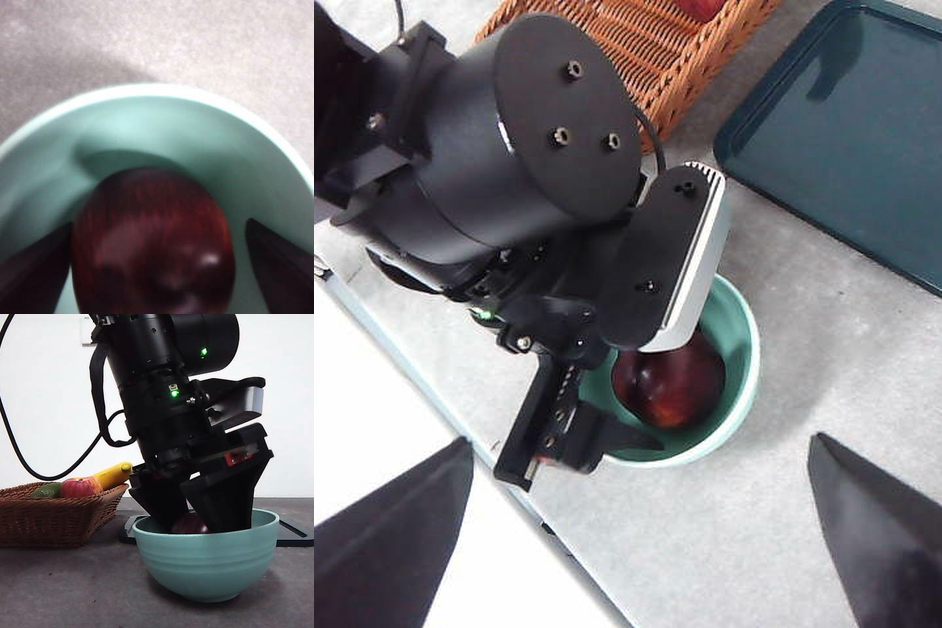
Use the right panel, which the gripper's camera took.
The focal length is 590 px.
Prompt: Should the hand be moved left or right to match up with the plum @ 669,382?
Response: right

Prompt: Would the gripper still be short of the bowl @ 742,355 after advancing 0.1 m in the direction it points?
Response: yes

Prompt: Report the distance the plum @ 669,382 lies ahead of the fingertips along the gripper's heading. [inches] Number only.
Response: 7

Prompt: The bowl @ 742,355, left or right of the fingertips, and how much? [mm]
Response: right: 54

